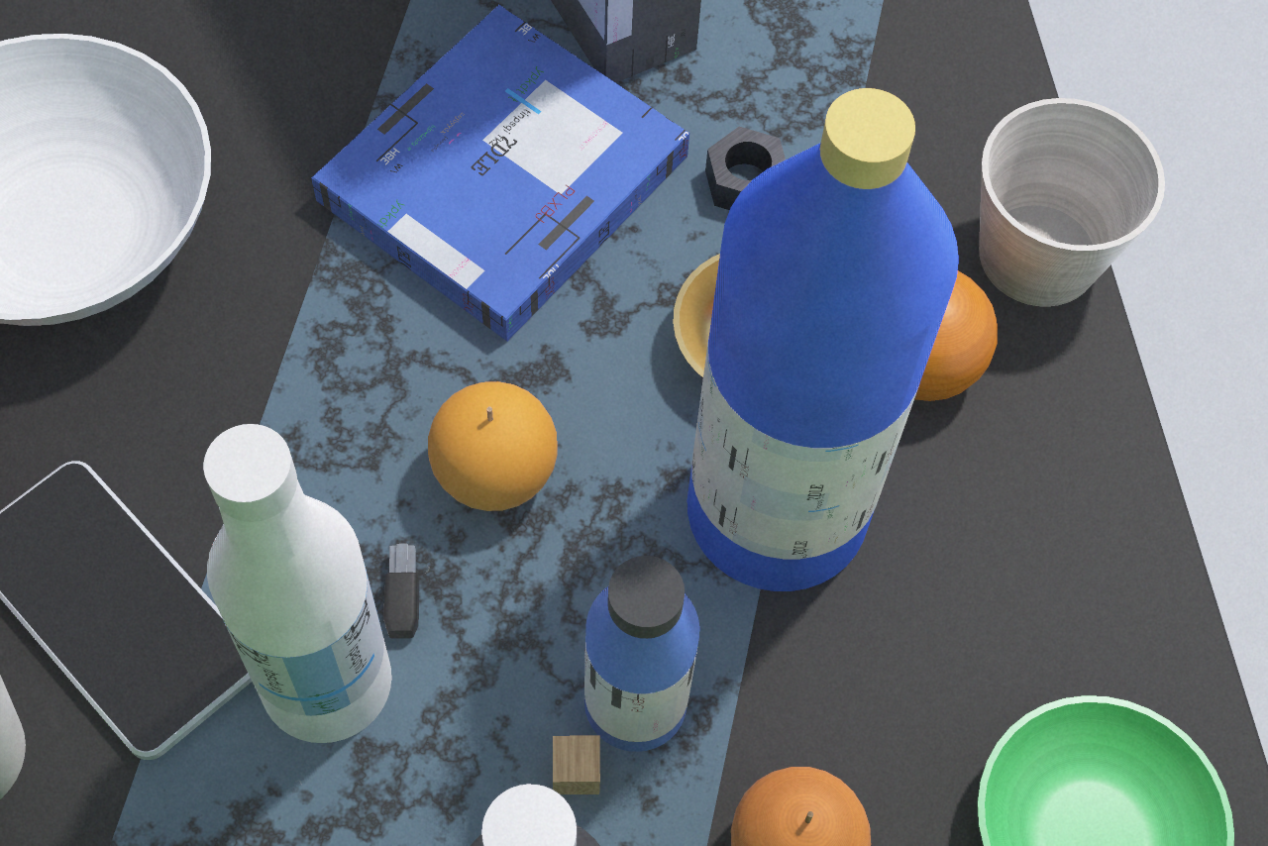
Which sits closer to the camera, the bottle at (293,591) or the phone at (115,610), in this frame? Answer in a sentence.
Comparing the bottle at (293,591) with the phone at (115,610), the nearer to the camera is the bottle.
Which sits closer to the camera, the box at (501,170) or the cube at (576,765), in this frame? Answer in a sentence.
Comparing the box at (501,170) with the cube at (576,765), the nearer to the camera is the cube.
Which sits closer to the camera, the spot at pixel (486,7) or the spot at pixel (935,819), in this frame? Answer in a sentence.
Comparing the spot at pixel (486,7) with the spot at pixel (935,819), the nearer to the camera is the spot at pixel (935,819).
